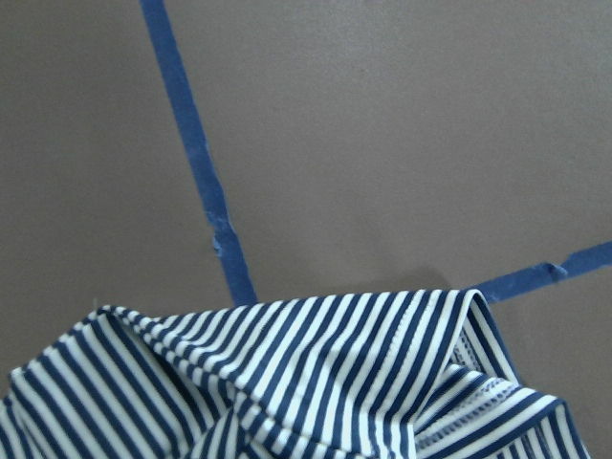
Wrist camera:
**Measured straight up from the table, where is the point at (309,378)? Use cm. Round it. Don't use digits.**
two centimetres

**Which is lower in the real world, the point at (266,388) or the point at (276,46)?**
the point at (276,46)

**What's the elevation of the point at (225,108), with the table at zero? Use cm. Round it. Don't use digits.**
zero centimetres

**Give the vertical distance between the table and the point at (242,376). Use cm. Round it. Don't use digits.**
two centimetres

